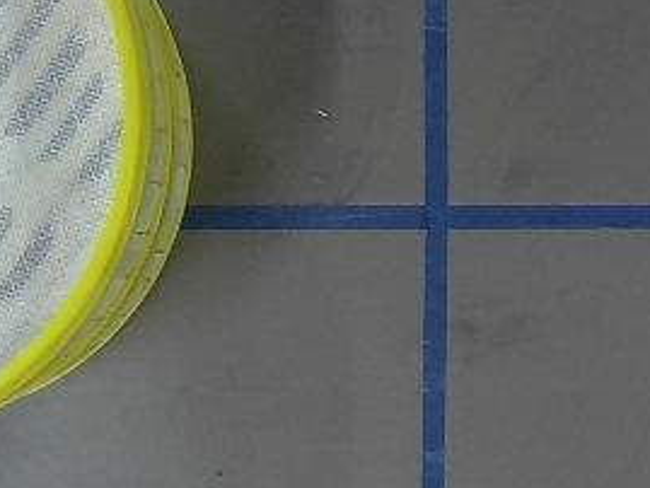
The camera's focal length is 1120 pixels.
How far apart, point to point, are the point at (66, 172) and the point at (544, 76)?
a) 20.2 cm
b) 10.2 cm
a) 20.2 cm
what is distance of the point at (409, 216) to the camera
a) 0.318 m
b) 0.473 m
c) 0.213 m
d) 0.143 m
b) 0.473 m
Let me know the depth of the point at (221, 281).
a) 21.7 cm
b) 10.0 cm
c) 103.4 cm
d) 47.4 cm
d) 47.4 cm
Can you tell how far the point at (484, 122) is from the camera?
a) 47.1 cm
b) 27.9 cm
a) 47.1 cm
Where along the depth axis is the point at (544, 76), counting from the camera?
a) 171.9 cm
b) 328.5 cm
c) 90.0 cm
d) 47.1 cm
d) 47.1 cm
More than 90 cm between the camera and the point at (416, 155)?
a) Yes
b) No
b) No
